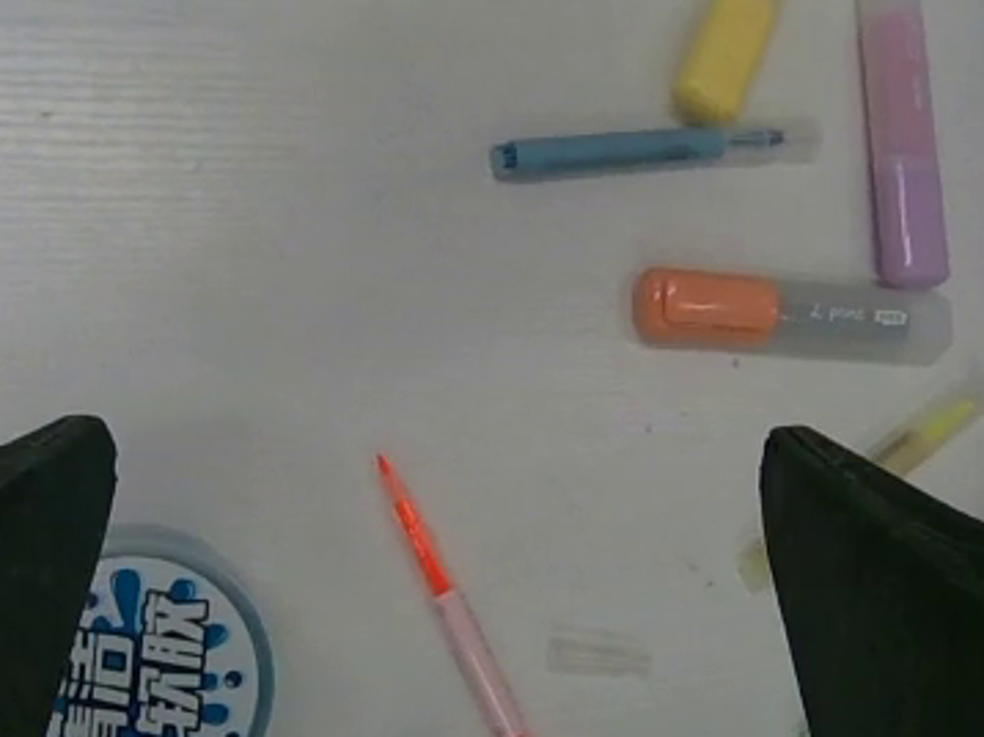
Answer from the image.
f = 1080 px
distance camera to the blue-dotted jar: 233 mm.
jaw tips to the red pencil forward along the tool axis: 44 mm.
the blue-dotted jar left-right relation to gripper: Left.
